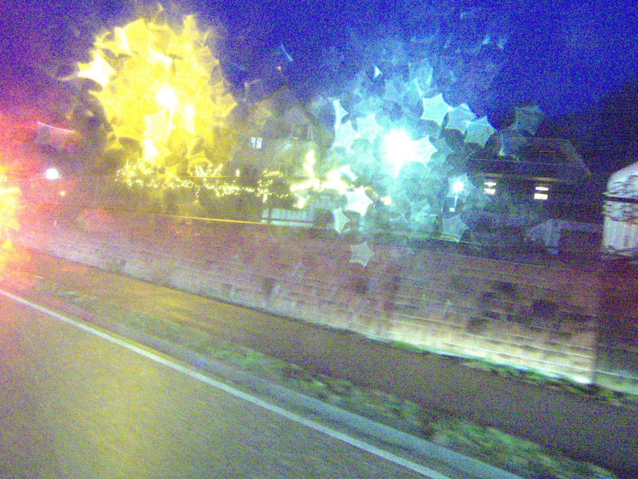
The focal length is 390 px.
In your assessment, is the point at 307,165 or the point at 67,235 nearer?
the point at 67,235

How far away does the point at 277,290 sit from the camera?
7949 millimetres

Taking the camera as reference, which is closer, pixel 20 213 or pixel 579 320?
pixel 579 320

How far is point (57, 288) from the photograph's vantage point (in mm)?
7016

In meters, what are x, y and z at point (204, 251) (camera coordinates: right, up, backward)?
(-2.67, -0.27, -9.13)

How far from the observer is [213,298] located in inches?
343

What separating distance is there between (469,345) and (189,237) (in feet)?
21.6

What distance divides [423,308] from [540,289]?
184 centimetres

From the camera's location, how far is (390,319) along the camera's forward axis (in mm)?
6716

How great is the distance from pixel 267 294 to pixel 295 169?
2022cm

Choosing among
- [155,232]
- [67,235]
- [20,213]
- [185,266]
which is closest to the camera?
[185,266]

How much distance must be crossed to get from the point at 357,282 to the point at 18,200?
16.0 m

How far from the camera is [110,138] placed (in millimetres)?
31458

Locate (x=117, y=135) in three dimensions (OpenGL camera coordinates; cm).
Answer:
(-1697, 836, -3290)

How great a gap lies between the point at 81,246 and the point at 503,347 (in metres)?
11.7

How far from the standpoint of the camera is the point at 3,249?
12.5m

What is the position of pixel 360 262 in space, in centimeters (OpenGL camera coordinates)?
(74, -40, -711)

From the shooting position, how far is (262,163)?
101 ft

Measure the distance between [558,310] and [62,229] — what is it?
1373cm

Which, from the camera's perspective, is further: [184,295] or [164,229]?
[164,229]

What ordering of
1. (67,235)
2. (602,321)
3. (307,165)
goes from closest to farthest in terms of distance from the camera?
(602,321), (67,235), (307,165)

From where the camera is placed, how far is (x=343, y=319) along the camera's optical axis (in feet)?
23.4

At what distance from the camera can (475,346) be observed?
252 inches
